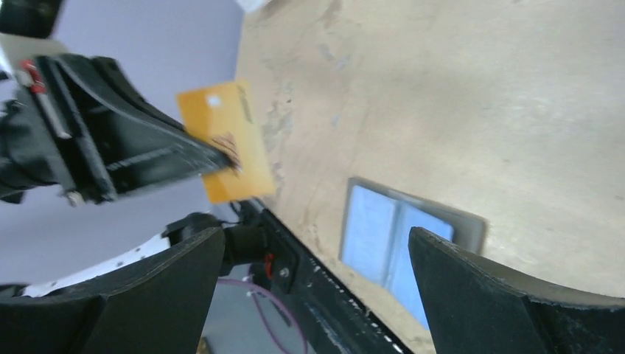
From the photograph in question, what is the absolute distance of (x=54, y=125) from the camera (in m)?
0.205

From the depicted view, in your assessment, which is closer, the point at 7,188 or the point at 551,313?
the point at 551,313

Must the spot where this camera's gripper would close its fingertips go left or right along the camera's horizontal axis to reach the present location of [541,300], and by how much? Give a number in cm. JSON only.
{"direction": "right", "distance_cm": 4.7}

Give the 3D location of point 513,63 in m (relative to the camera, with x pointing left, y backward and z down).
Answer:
(-0.144, -0.233, -0.087)

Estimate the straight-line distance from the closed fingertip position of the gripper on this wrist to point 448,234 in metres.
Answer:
0.155

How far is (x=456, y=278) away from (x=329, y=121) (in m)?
0.328

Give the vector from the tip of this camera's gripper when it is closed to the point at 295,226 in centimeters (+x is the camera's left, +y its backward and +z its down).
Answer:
(3.3, -33.1, 4.0)

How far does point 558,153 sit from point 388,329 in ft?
0.773

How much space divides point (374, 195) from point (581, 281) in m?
0.179

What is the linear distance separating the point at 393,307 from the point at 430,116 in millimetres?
197

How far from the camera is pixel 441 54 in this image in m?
0.279

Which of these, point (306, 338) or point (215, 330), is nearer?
point (306, 338)

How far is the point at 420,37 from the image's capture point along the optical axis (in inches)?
11.65

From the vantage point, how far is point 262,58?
54.9 centimetres

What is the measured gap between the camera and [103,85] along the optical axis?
8.53 inches

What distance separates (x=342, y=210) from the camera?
1.285ft

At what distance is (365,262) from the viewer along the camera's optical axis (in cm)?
34.7

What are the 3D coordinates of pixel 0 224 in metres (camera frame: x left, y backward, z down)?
(0.561, -0.559, 0.076)

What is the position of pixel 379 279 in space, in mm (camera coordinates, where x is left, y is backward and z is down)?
(-63, -334, 103)

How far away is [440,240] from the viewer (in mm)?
118

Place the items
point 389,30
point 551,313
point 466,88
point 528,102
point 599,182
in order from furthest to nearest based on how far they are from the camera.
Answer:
point 389,30 > point 466,88 > point 528,102 > point 599,182 > point 551,313

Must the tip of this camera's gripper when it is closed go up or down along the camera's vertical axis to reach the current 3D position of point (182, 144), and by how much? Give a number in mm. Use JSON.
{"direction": "up", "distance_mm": 52}

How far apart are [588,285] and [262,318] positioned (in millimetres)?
476

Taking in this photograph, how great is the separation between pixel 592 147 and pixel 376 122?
186 mm

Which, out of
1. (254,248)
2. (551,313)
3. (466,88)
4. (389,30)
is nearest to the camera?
(551,313)

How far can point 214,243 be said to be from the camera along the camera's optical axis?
0.134 metres
